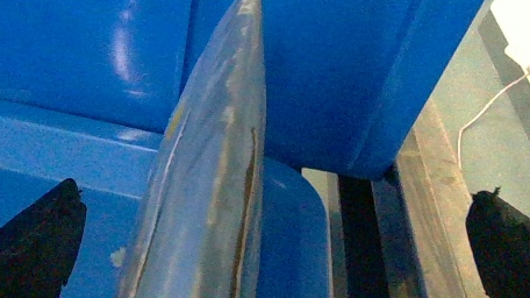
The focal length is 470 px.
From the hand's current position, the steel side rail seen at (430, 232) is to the right.
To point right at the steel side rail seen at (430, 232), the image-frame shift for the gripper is down.
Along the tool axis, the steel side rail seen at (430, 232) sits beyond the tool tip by 0.095 m.
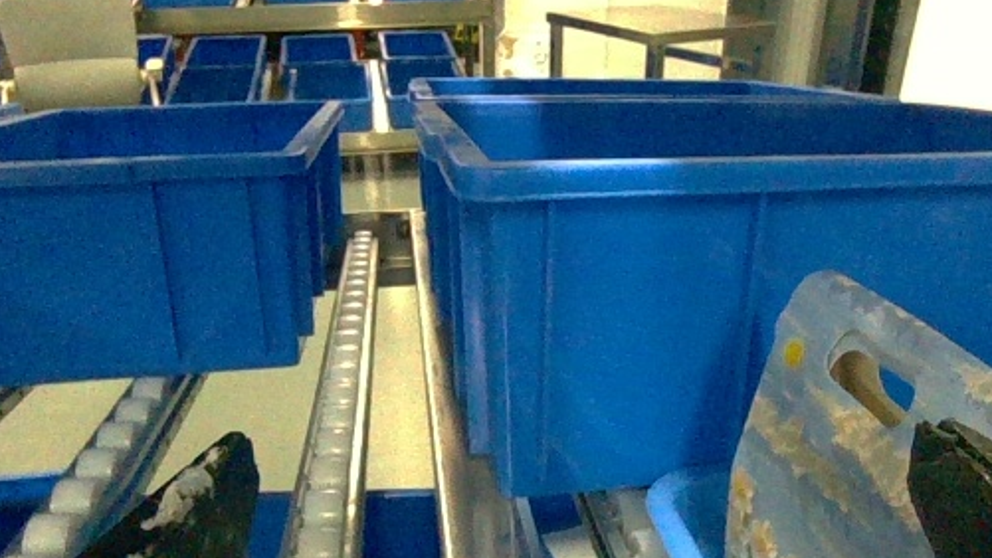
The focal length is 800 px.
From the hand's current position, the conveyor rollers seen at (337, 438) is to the left.
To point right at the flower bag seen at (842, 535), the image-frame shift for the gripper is down.
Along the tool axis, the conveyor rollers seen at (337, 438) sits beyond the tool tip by 0.319 m.
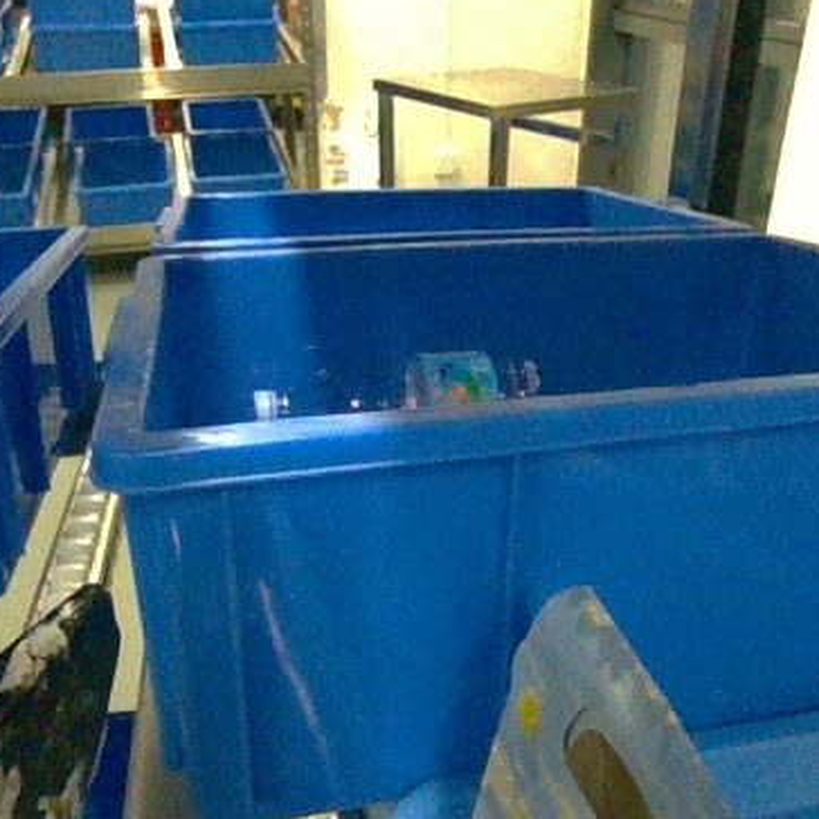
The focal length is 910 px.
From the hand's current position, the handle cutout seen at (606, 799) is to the right.
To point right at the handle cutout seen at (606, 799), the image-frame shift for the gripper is down.
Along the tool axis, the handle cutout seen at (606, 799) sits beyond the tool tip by 0.064 m.
